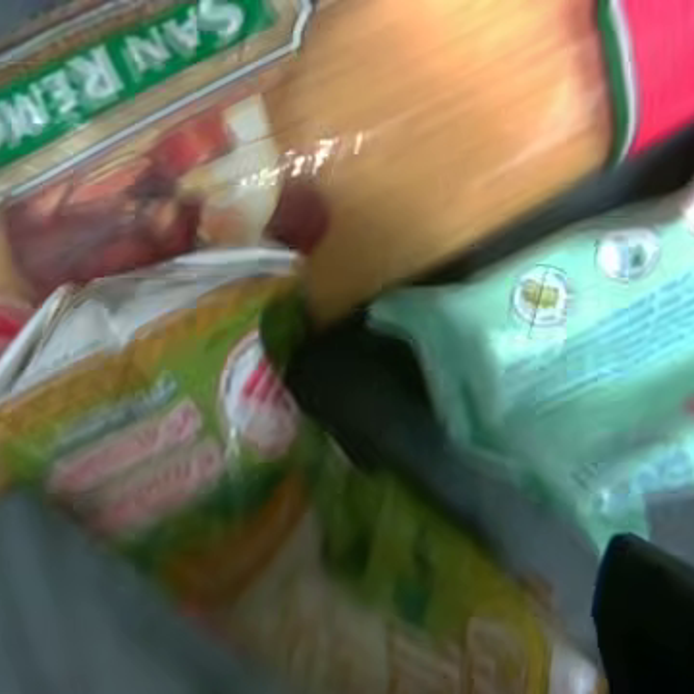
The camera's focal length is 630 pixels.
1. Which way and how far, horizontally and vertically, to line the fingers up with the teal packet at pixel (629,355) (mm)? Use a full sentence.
The horizontal and vertical correction to target the teal packet at pixel (629,355) is 80mm to the right and 12mm up.
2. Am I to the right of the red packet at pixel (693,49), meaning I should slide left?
no
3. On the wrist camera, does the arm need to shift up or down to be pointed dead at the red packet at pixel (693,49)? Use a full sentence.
In this camera frame, the fingers aim at the red packet at pixel (693,49) once they move up.
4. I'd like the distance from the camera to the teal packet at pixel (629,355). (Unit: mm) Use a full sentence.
Measured from the camera, the teal packet at pixel (629,355) is 134mm away.
